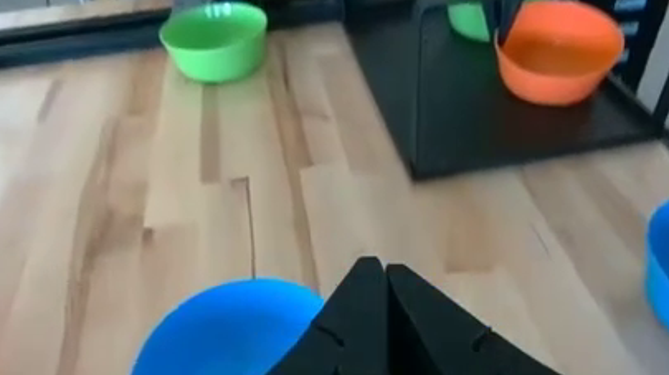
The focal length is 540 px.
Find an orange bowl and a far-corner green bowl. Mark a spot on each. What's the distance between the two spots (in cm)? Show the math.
Orange bowl: at (559, 53), depth ≈ 55.6 cm
Far-corner green bowl: at (210, 30), depth ≈ 65.3 cm
Gap across the image ≈ 39.1 cm
Depth gap = 65.3 − 55.6 = 9.7 cm
Distance = √(gap across the image² + depth gap²) = √(39.1² + 9.7²) = 40.3 cm
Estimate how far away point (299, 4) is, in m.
0.684
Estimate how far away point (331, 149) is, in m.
0.494
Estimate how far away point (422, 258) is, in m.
0.391
